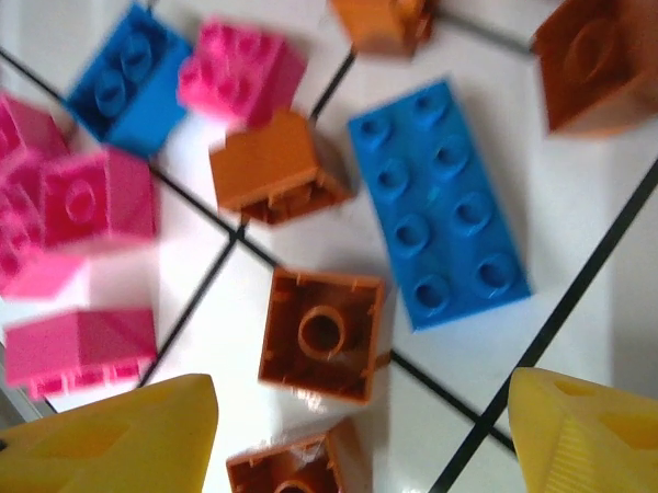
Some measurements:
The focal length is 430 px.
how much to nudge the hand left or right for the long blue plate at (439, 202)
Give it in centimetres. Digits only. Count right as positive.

2.1

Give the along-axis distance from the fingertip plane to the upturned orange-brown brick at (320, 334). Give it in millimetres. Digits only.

30

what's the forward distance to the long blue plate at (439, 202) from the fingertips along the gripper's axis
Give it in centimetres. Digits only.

3.8

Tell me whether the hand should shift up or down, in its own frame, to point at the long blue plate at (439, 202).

up

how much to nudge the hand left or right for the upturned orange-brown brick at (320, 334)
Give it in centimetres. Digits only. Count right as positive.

-1.1

